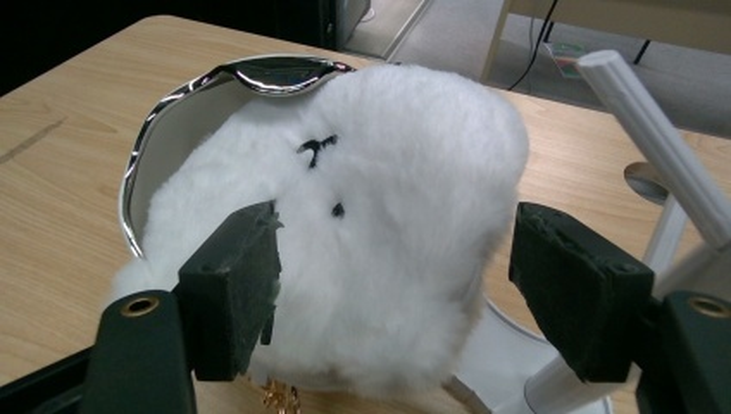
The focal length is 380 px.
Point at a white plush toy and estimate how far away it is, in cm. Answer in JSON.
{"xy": [380, 233], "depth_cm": 11.3}
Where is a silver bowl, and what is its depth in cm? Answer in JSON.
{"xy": [259, 73], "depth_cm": 15.9}
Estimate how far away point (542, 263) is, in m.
0.085
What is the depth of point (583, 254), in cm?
7.3
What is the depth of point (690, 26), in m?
1.096
